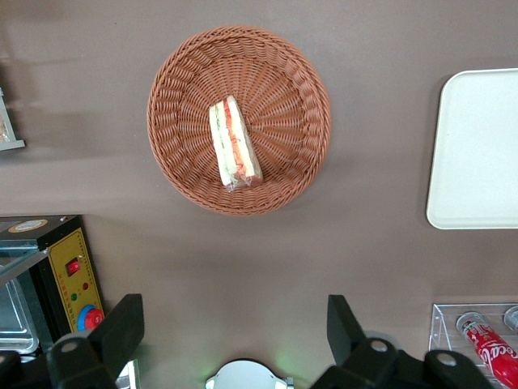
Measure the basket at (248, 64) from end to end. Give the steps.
Physical size ≈ 29.1 cm
Edges: (239, 26), (239, 215)
Size in the image = 215 − 26 = 189 px
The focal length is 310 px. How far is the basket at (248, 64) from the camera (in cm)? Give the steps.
Distance from the camera = focal length × physical size ÷ size in the image = 310 × 29.1 ÷ 189 = 47.7 cm
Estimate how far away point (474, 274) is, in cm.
59.3
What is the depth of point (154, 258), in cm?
64.7
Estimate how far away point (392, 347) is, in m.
0.104
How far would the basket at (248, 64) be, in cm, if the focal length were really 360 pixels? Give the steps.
Distance from the camera = focal length × physical size ÷ size in the image = 360 × 29.1 ÷ 189 = 55.4 cm
